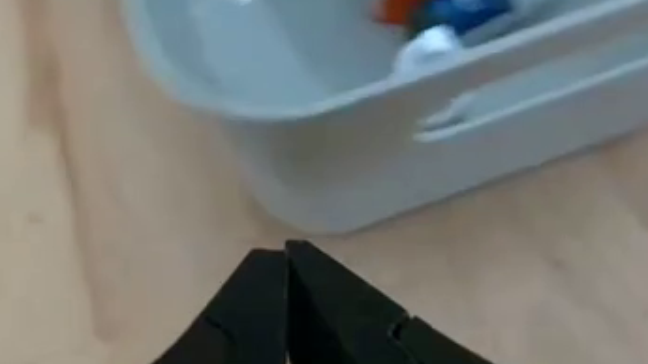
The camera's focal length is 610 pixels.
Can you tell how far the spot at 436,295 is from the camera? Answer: About 162 millimeters.
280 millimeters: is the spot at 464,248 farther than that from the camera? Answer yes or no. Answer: No.
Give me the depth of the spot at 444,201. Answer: About 171 millimeters.
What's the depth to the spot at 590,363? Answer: About 155 millimeters.
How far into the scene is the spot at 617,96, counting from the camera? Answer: About 143 millimeters.
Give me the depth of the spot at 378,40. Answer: About 191 millimeters.
